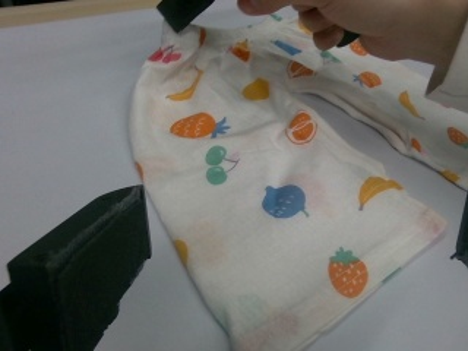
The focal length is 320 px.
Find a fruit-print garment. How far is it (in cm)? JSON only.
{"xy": [294, 225], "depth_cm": 19.8}
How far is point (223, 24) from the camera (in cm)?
37.5
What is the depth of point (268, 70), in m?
0.293
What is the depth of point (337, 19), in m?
0.218
